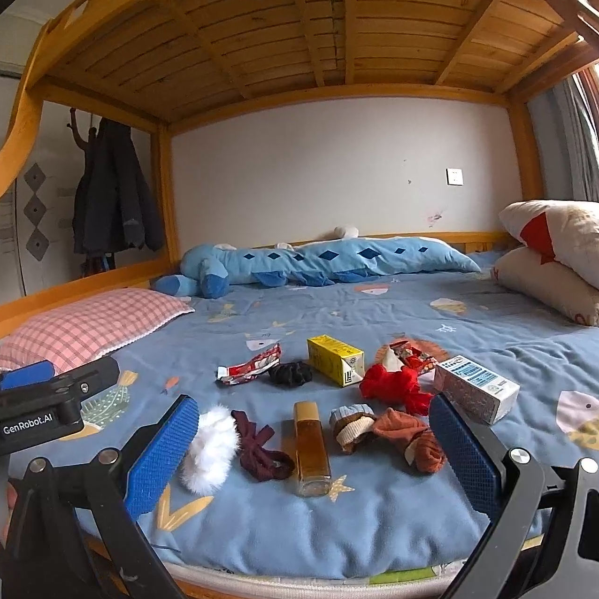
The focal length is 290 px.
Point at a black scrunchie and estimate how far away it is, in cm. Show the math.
Pixel: (290, 374)
Edge pixels: (269, 377), (312, 372)
Size in the image = sqrt((312 - 269)^2 + (377 - 372)^2) = 43 px
Physical size ≈ 6.6 cm
Depth = focal length * physical size / size in the image = 290 * 6.6 / 43 = 44.5 cm
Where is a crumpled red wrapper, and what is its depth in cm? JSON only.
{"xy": [250, 369], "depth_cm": 47.1}
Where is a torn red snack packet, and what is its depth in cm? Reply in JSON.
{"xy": [408, 357], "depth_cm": 44.5}
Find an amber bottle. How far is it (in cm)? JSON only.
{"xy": [311, 451], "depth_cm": 26.4}
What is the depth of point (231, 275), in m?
1.28
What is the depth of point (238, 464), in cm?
27.9
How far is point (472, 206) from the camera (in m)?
1.27
